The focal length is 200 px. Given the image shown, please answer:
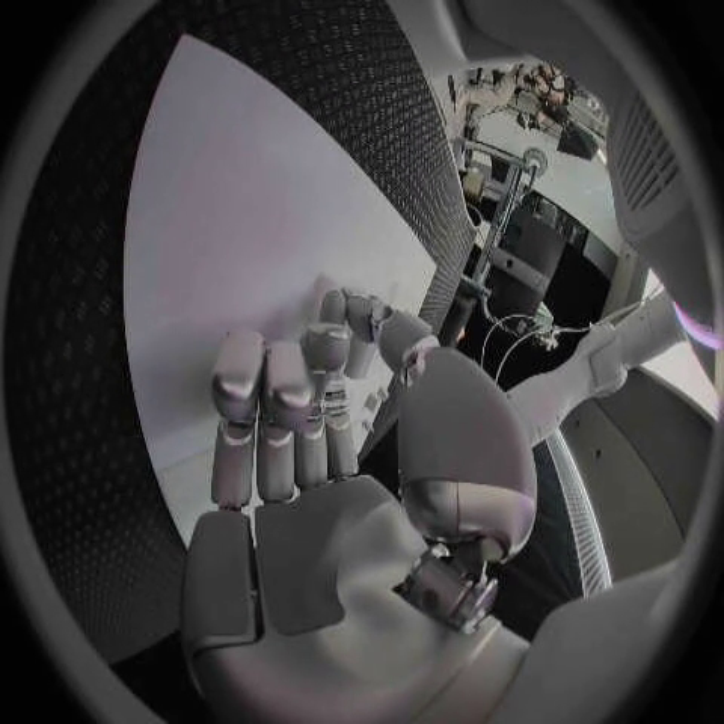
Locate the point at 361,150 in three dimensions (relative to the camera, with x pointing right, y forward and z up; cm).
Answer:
(0.3, 11.2, 11.8)

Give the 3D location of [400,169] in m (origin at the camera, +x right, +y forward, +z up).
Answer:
(0.040, 0.152, 0.141)

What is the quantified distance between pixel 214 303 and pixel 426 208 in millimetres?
248

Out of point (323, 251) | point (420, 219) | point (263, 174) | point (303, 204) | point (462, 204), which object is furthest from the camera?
point (462, 204)

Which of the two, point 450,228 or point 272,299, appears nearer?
point 272,299

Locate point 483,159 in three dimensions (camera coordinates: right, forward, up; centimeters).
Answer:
(159.5, 176.9, 204.3)

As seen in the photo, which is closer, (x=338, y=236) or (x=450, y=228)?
(x=338, y=236)

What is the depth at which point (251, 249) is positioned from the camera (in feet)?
0.288

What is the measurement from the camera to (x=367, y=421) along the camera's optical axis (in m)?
0.337

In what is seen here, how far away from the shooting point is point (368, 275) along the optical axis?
178mm

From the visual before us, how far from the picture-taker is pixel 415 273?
0.863 feet

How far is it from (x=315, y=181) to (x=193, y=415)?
0.429 ft

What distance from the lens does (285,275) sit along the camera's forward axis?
0.112 m

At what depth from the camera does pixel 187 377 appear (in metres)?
0.086

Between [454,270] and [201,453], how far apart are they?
582 millimetres

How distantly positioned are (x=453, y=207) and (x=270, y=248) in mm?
337

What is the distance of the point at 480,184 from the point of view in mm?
893

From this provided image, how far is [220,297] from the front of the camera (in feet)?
0.281

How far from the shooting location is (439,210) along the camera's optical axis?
25.5 cm

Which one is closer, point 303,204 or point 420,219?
point 303,204

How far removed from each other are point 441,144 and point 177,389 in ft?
1.037

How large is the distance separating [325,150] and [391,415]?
58.0 centimetres

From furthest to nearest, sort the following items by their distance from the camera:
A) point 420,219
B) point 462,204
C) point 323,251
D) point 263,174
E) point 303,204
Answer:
point 462,204 → point 420,219 → point 323,251 → point 303,204 → point 263,174
